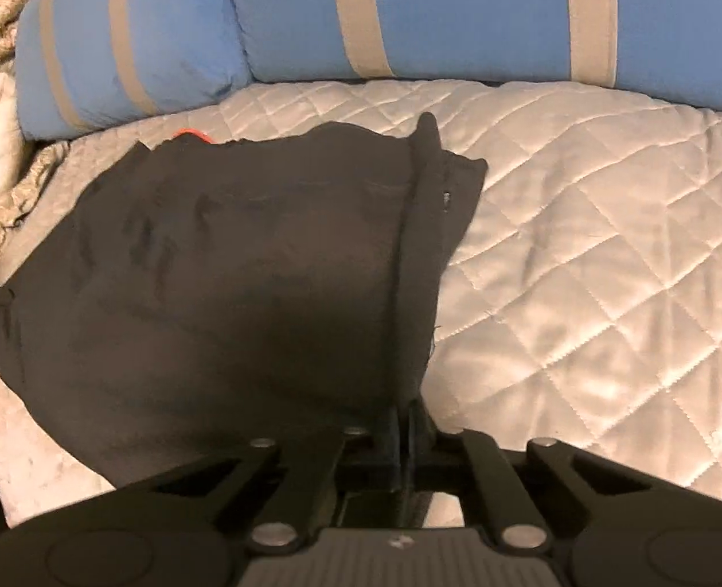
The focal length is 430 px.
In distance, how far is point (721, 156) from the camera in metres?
0.228

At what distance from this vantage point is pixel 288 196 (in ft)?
0.876

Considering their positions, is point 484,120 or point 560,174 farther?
point 484,120

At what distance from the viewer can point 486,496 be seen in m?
0.064

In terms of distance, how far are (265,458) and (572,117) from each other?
307 mm

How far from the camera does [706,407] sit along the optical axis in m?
0.149

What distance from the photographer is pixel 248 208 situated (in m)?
0.281

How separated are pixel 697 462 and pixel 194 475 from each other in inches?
7.78

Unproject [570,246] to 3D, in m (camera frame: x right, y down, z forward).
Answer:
(0.118, -0.028, 0.221)

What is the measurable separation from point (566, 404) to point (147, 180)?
14.96 inches

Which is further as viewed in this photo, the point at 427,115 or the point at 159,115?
the point at 159,115

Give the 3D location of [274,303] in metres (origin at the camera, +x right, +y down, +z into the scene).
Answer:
(-0.047, 0.005, 0.232)

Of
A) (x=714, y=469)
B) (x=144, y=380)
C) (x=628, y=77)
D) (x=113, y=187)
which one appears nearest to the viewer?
(x=714, y=469)

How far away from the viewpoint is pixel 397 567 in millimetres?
48

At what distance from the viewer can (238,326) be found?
0.759ft

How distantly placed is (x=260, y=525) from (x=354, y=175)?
24.7cm

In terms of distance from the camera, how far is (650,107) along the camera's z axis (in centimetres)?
27.5

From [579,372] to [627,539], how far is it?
0.489 feet

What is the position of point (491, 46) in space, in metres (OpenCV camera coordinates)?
(0.110, -0.220, 0.321)

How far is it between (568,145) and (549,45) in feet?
0.395

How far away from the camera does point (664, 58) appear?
251 mm

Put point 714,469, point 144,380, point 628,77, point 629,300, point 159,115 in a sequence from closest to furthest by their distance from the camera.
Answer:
point 714,469 → point 629,300 → point 144,380 → point 628,77 → point 159,115
